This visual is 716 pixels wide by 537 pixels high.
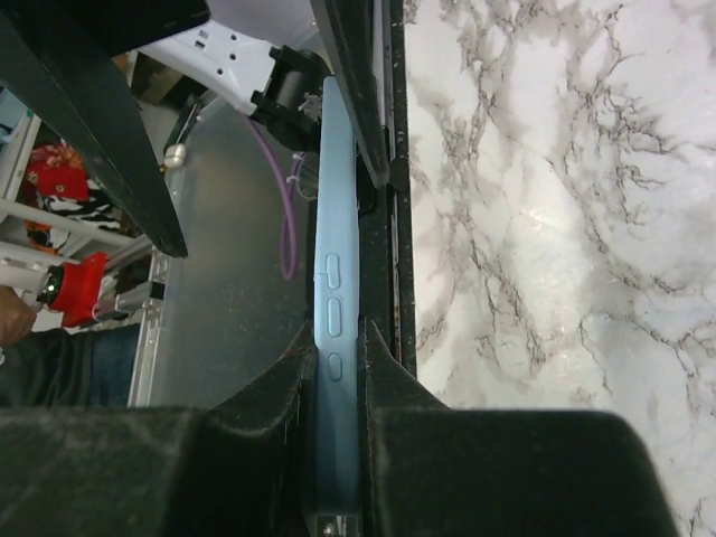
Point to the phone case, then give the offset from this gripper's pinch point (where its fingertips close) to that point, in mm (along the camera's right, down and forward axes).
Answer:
(336, 280), offset (-1, -17, -25)

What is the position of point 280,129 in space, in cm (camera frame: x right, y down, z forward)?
(-8.4, -14.8, 45.7)

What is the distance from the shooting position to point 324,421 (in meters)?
0.10

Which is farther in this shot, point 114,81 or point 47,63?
point 114,81

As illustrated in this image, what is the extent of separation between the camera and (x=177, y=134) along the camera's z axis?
0.93 m

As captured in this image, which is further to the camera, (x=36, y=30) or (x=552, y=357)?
(x=552, y=357)

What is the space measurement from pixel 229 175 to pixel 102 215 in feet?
4.90

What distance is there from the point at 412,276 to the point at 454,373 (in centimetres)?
10.6

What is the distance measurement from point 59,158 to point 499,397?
2.08 metres

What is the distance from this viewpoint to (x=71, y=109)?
0.363 feet

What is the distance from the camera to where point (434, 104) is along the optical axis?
47.9cm

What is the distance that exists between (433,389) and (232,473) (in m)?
0.36

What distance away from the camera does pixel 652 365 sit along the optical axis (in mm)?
288

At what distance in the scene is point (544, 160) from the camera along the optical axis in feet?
1.24

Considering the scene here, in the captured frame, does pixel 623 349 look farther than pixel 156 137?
No

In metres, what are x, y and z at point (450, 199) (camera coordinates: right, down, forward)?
(0.088, -0.070, 0.432)

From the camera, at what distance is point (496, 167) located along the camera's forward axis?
40.7 centimetres

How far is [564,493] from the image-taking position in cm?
3.0
